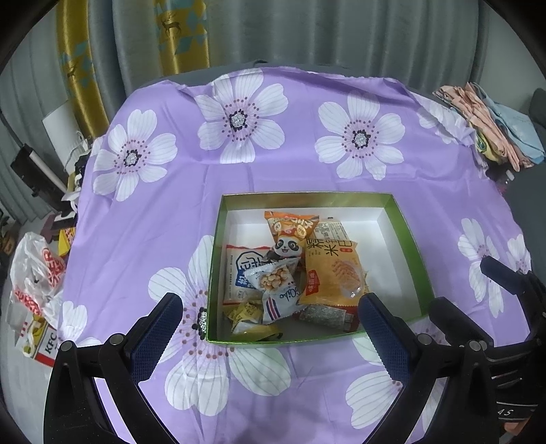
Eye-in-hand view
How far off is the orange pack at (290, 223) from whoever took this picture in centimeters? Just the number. 29
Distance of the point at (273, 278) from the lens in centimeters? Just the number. 24
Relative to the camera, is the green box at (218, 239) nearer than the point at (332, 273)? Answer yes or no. no
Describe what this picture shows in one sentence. A green-rimmed open box holding several small snack packets sits on a purple cloth printed with white flowers, with black robot arms reaching in from the lower left and right.
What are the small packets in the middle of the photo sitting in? They are in an open box with green sides.
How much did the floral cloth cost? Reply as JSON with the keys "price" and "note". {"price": null, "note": "The photo can't show what the cloth cost."}
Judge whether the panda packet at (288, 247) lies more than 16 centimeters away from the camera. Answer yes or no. yes
